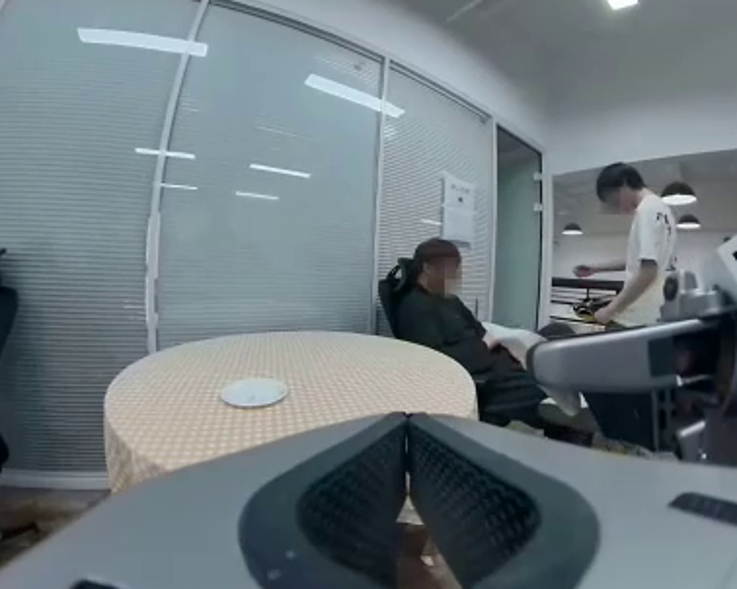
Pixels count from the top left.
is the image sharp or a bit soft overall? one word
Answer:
Soft
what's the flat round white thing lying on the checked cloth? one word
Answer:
Plate
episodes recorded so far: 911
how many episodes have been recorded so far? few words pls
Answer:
911 episodes
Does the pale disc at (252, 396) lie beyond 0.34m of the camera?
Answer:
yes
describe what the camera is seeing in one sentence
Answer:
A closed gripper points toward a round table with a checked cloth and a white plate on it, with one person seated and another standing nearby in an office with glass partitions.
